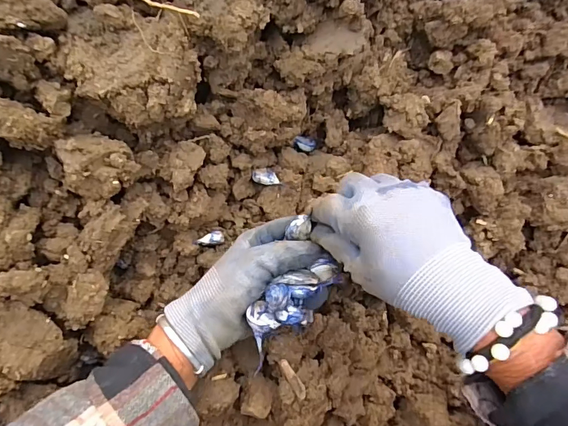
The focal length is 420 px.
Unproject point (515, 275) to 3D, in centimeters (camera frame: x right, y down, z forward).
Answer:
(26.4, 7.2, 49.8)

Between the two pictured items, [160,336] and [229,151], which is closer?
[160,336]

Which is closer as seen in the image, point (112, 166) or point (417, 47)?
point (112, 166)

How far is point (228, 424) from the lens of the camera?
0.383 m

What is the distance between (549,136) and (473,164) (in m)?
0.100

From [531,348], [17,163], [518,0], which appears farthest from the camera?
[518,0]

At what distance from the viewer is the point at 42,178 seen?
329 millimetres

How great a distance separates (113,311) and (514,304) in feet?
0.998

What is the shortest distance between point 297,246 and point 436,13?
301 millimetres

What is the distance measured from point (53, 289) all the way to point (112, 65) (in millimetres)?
178

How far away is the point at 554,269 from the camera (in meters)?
0.478

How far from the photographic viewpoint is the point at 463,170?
47.1 centimetres

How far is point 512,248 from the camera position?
0.465 meters

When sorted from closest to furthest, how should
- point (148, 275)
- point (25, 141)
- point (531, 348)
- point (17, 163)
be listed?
point (531, 348)
point (25, 141)
point (17, 163)
point (148, 275)

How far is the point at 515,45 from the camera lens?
459mm

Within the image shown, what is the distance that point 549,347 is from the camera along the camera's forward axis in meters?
0.244

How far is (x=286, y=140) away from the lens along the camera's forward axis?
41.7 cm

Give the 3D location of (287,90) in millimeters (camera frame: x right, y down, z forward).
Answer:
(3, -122, 413)

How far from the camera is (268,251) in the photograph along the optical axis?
31.9 cm

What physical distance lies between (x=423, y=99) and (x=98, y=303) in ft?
1.222

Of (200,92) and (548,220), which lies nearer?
(200,92)

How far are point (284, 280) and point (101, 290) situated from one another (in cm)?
14.6

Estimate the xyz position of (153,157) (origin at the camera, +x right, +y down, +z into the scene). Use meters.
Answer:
(-0.111, -0.047, 0.347)
